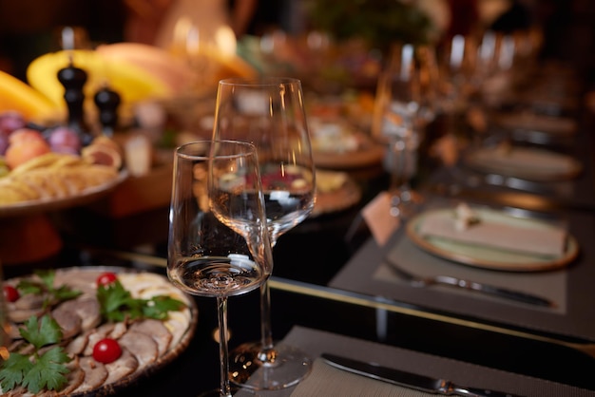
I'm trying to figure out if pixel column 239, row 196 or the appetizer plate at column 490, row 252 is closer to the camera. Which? pixel column 239, row 196
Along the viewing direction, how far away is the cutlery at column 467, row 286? around 99.9 cm
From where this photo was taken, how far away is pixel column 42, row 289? around 92.3 cm
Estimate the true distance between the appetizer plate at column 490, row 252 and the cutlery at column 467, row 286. around 8.3 cm
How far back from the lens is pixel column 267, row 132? around 88.7 cm
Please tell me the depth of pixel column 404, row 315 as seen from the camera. around 96.2 cm
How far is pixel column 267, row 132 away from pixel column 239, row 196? around 13.1 cm
